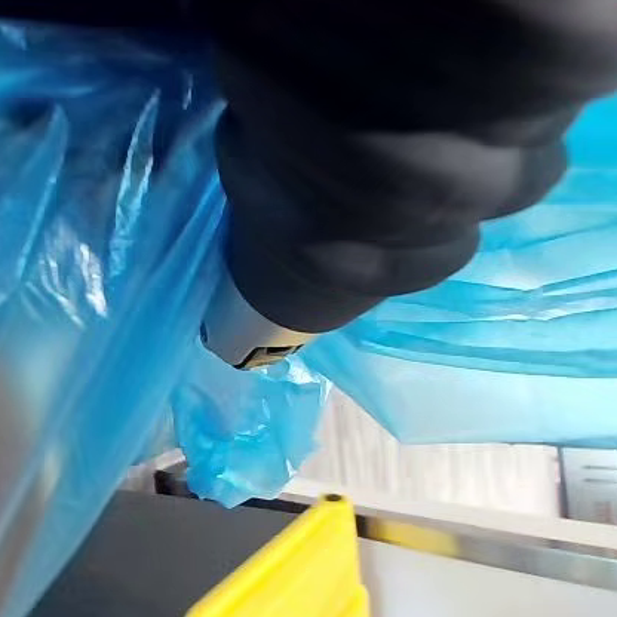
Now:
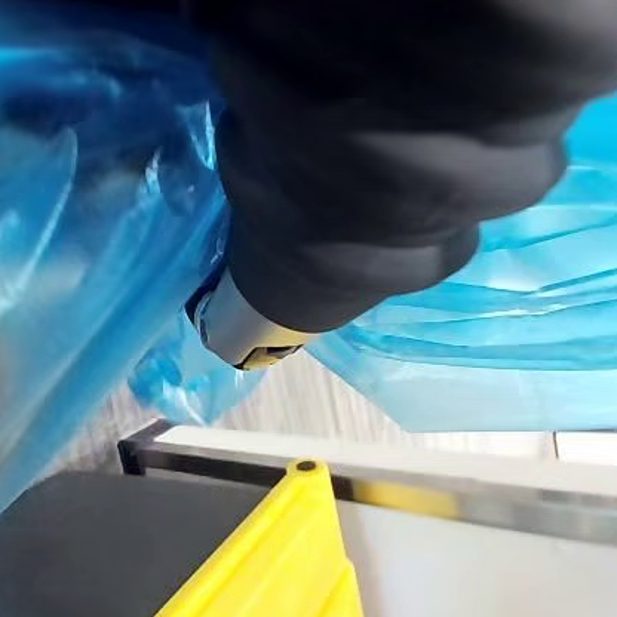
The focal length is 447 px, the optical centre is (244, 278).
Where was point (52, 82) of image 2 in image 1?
moved
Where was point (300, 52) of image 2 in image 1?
on the gripper
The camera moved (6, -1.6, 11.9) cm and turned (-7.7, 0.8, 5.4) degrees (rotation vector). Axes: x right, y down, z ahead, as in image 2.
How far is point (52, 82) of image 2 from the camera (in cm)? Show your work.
Match in image 1: it moved, so can't triangulate
Estimated depth ≈ 10.7 cm
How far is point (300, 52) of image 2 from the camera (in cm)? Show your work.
Match in image 1: it moves with the camera, so can't triangulate
Estimated depth ≈ 5.8 cm
